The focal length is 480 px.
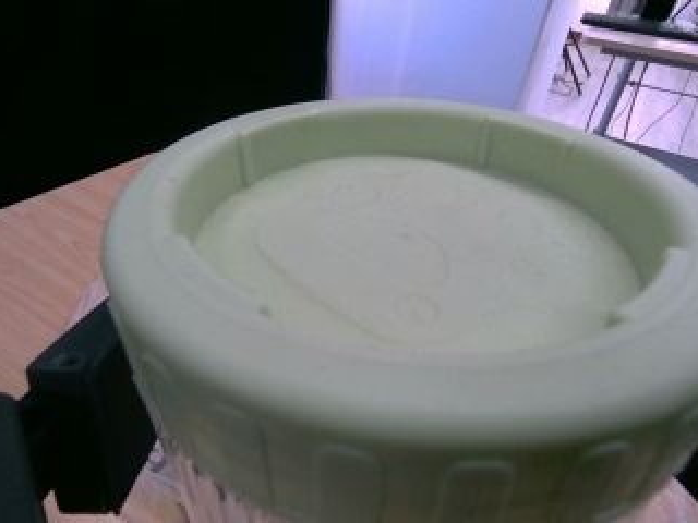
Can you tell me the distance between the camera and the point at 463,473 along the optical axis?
48 mm

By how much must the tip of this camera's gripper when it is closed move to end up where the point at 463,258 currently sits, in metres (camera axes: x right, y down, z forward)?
(0.013, -0.007, -0.023)

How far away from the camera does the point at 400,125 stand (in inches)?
4.64

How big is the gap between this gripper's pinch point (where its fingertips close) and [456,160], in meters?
0.04

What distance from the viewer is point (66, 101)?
108.9 centimetres

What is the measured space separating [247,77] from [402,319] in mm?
1636

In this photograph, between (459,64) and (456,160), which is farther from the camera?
(459,64)

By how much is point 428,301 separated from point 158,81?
1.41m

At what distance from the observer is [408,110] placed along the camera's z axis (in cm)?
11.8

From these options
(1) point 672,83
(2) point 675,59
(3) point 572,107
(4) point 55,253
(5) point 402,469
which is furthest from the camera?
(3) point 572,107

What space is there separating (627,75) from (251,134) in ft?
5.59

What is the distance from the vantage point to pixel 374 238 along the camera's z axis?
0.304ft

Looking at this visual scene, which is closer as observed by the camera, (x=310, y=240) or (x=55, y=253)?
(x=310, y=240)

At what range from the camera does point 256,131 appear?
0.335 feet

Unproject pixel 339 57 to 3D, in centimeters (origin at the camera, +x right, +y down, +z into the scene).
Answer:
(-3.5, -73.6, 170.7)

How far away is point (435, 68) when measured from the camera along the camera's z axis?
1605 mm

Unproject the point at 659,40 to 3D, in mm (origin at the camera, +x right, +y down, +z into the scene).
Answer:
(825, -588, 1252)

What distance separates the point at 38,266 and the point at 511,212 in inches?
17.36

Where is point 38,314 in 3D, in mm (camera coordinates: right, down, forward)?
(-244, 42, 369)

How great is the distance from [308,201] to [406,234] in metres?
0.02

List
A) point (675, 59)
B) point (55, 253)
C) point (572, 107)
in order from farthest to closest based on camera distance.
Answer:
point (572, 107) > point (675, 59) > point (55, 253)

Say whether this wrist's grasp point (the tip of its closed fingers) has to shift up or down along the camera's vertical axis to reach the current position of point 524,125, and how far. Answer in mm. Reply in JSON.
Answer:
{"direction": "up", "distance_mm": 38}

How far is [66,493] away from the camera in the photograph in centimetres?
8.0

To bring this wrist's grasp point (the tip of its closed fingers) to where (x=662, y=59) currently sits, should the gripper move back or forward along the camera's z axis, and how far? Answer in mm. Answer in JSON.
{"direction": "forward", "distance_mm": 1078}

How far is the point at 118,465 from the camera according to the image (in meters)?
0.08

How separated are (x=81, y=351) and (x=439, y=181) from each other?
3.11 inches

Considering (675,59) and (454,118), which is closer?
(454,118)
